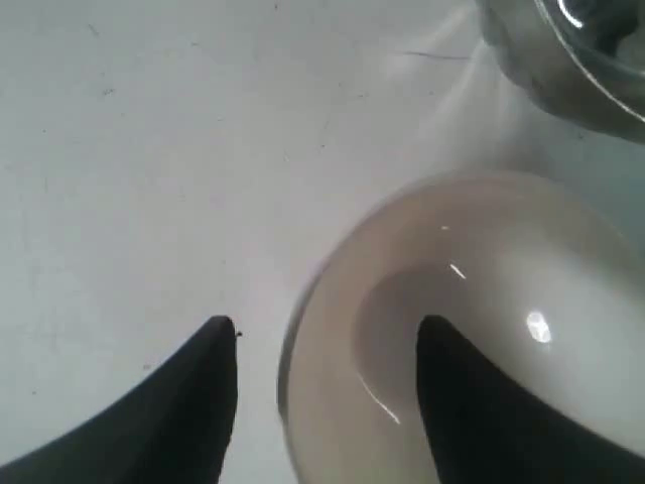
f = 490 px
> the camera and the point at (229,45) more than 8.9 centimeters apart? Return JSON.
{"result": true}
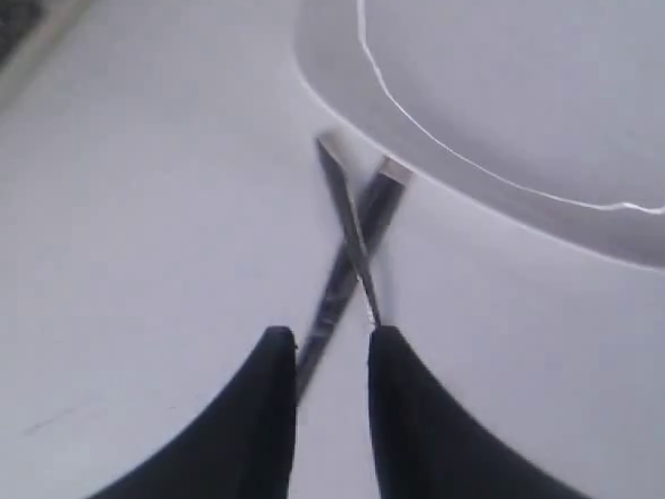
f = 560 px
> the camera and the point at (616,475) more than 20 centimeters apart? Return JSON.
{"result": true}
